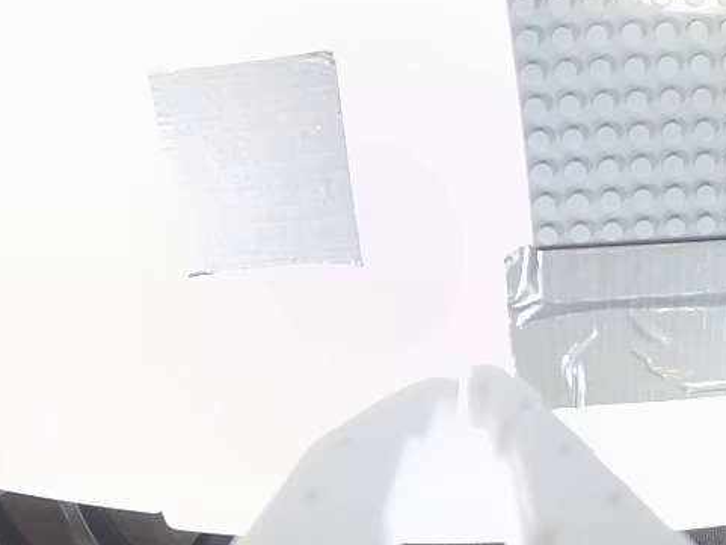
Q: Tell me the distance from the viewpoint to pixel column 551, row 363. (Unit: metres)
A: The camera is 0.218 metres from pixel column 551, row 363.
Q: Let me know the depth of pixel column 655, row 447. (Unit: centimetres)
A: Close to 22.3 centimetres.
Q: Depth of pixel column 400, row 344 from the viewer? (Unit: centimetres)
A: Pixel column 400, row 344 sits about 22.6 centimetres away.
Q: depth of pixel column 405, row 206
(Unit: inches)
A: Its depth is about 8.2 inches.
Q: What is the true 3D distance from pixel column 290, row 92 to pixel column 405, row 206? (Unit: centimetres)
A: Just about 4.0 centimetres.
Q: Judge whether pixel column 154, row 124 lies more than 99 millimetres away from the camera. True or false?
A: true
